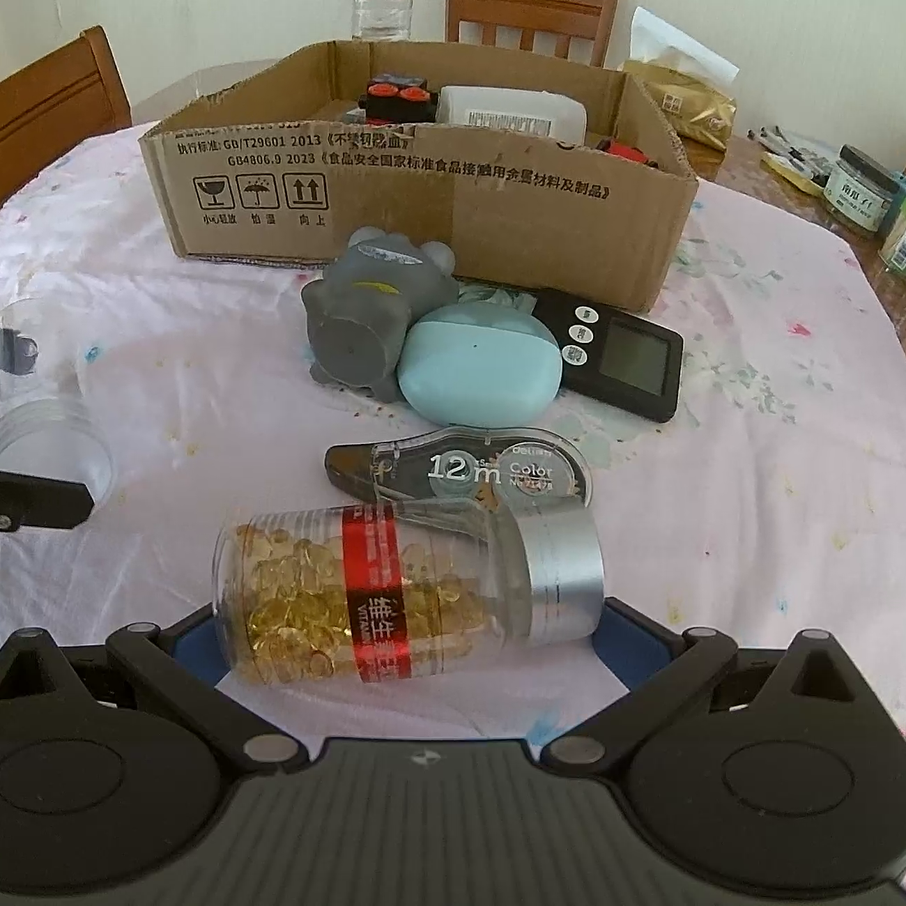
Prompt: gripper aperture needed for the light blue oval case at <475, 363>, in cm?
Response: 5.7 centimeters.

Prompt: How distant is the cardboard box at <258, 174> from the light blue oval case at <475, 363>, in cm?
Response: 13.3 centimeters.

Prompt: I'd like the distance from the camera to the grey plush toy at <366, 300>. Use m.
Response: 0.171 meters.

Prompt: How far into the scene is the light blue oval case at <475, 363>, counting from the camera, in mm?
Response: 173 millimeters.

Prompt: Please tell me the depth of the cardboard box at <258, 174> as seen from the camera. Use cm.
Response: 19.3 centimeters.

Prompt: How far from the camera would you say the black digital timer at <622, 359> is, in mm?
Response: 198 millimeters.

